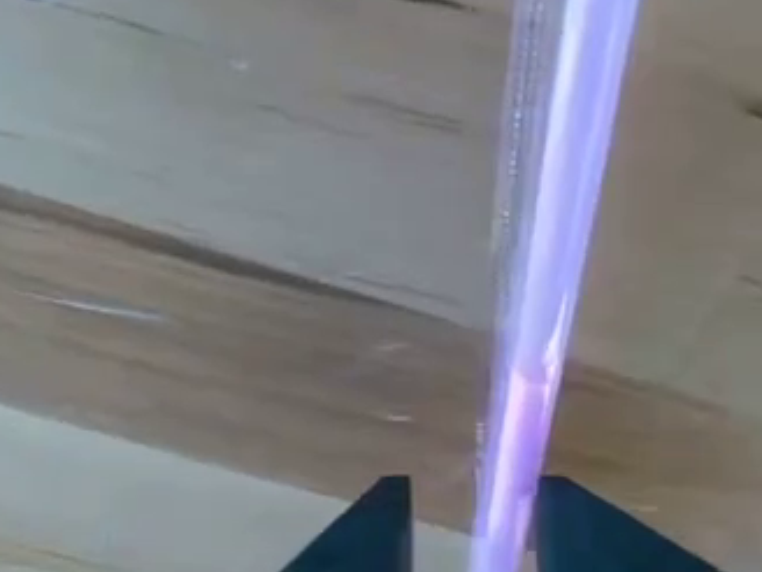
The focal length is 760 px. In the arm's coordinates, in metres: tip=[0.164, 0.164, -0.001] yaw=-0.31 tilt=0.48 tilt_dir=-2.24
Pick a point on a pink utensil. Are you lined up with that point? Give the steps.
Pink utensil: at (526, 352)
Spot straight below the gripper: (492, 446)
Gap right in the picture ≈ 0.003 m
Gap up in the picture ≈ 0.020 m
Picture right, in the arm's axes = (cos(yaw), sin(yaw)) = (cos(-0.31), sin(-0.31)) = (0.952, -0.305)
Picture up, in the arm's axes = (-sin(yaw), cos(yaw)) = (0.305, 0.952)
Move = gap right × picture right + gap up × picture up = 0.003 × (0.952, -0.305) + 0.020 × (0.305, 0.952) = (0.009, 0.018) m
Target = tip + move = (0.164, 0.164) + (0.009, 0.018) = (0.173, 0.182) m
Length of the move = √(0.009² + 0.018²) = 0.02012 m
Lined up (within 0.02 m)? 0.02012 ≥ 0.02, so no
